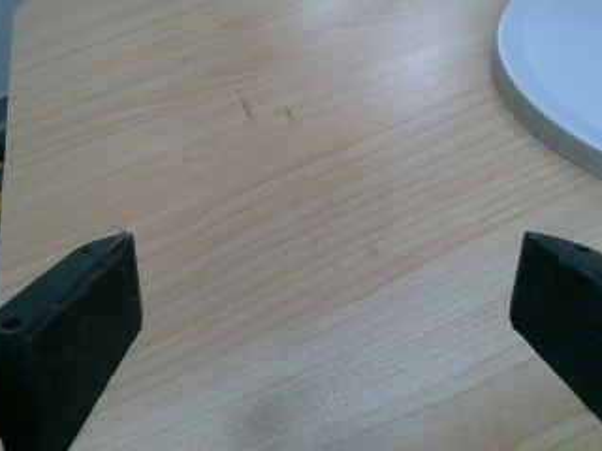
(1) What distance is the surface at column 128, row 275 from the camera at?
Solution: 90 millimetres
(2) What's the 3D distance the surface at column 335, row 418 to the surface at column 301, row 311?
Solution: 41 millimetres
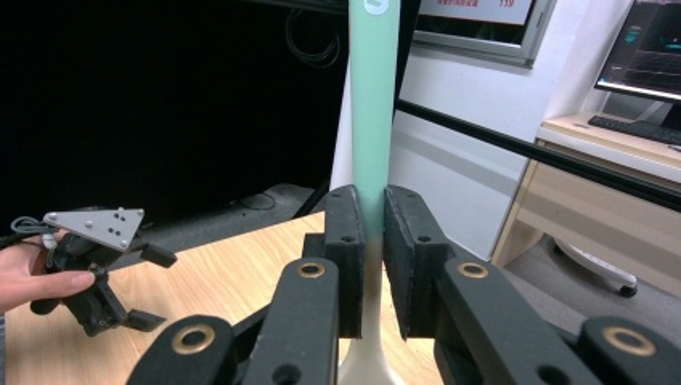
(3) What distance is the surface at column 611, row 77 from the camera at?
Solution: 1414 millimetres
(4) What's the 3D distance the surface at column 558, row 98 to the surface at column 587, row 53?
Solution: 191 millimetres
